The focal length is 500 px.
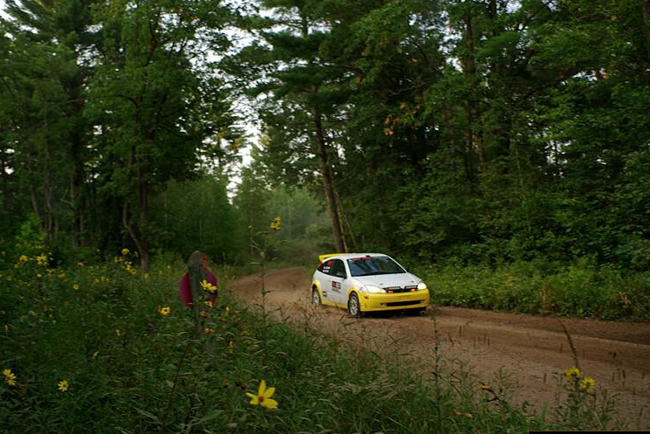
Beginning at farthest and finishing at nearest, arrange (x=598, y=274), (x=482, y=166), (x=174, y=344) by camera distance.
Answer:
1. (x=482, y=166)
2. (x=598, y=274)
3. (x=174, y=344)

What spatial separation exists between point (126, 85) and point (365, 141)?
35.9ft

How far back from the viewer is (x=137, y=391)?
4121 mm

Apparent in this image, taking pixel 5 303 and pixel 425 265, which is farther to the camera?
pixel 425 265

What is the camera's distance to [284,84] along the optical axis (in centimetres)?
2262

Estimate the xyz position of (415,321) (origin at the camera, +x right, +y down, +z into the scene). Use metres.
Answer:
(2.10, 2.42, 11.57)

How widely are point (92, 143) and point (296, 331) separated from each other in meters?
23.9

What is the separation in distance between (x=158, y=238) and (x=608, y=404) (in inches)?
876

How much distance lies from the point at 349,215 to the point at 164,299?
20.4 meters

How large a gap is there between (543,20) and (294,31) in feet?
39.0

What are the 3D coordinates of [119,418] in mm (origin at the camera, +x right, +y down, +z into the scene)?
(-1574, 1548, 3805)

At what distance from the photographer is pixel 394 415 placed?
14.1 feet

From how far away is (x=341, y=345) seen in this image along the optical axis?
674cm

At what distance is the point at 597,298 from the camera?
1111 centimetres

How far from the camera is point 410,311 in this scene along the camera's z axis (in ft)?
42.9

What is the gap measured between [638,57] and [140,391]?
49.7 ft

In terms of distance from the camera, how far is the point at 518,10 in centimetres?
1710

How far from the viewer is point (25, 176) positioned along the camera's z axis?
1134 inches

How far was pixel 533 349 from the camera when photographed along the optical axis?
816 centimetres

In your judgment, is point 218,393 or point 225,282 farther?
point 225,282

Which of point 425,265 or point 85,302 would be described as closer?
point 85,302

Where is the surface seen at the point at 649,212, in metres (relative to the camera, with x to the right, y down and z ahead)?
(8.13, -0.11, 12.64)

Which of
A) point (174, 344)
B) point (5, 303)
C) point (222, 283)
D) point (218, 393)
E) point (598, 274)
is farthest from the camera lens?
point (598, 274)
